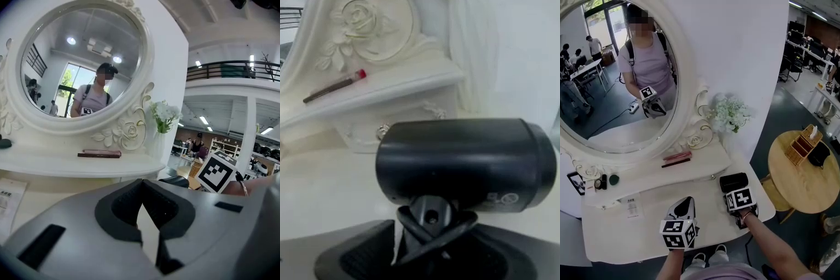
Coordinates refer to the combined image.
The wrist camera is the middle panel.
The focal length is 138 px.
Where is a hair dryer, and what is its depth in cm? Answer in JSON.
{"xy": [466, 164], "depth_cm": 8.2}
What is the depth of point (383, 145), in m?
0.096
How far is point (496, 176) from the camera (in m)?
0.079
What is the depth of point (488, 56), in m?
0.165
